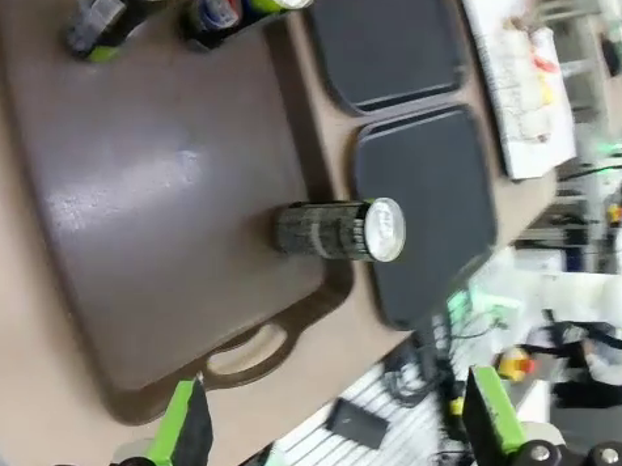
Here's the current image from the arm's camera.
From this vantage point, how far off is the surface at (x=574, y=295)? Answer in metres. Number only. 0.913
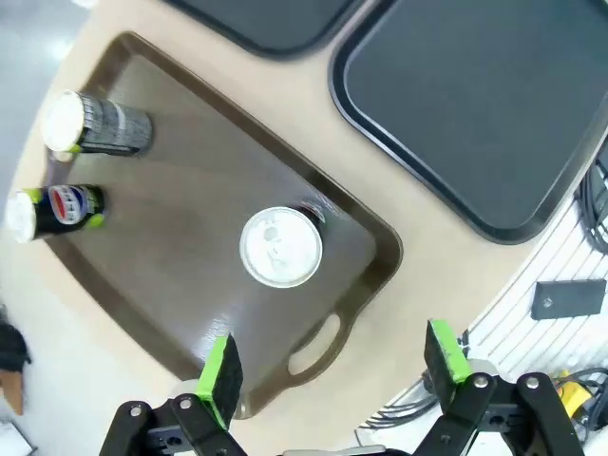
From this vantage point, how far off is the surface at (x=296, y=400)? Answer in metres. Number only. 0.377
